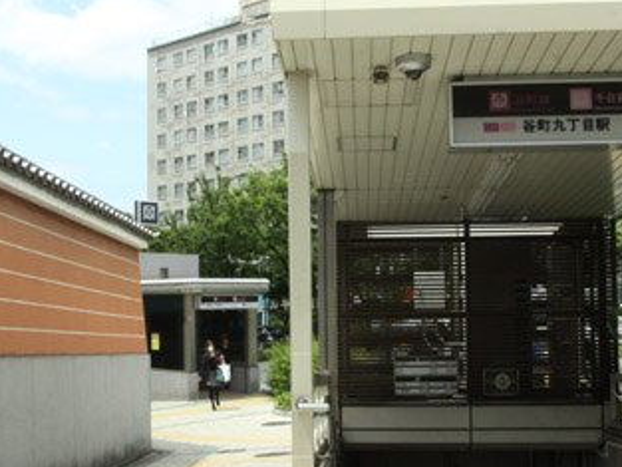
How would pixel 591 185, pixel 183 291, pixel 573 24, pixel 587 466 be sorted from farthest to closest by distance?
pixel 183 291 > pixel 587 466 > pixel 591 185 > pixel 573 24

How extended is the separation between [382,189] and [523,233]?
2197mm

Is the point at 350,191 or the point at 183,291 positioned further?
the point at 183,291

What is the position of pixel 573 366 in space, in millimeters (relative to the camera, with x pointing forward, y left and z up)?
(11350, -2943, -1495)

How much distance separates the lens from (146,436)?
15639 mm

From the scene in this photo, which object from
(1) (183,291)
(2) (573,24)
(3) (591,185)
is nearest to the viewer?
(2) (573,24)

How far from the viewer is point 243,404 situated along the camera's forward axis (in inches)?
1027

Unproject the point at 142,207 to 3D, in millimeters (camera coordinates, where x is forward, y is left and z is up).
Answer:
(33665, 5655, 862)

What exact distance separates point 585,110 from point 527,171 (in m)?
2.60

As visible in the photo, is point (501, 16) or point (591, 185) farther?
point (591, 185)

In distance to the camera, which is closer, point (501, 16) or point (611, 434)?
point (501, 16)

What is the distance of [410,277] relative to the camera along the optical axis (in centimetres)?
1152

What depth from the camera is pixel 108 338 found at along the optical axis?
14.1 m

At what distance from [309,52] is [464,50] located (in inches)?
38.3

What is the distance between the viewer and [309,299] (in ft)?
21.3

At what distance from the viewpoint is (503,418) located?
11147mm

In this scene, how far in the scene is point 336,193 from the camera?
1072 cm

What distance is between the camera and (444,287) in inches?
452

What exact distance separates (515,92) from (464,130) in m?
0.44

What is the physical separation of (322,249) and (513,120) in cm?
425

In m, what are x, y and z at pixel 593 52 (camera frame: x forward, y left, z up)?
(6.43, -1.79, 1.14)

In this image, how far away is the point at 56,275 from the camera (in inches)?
464

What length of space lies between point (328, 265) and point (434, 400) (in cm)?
197
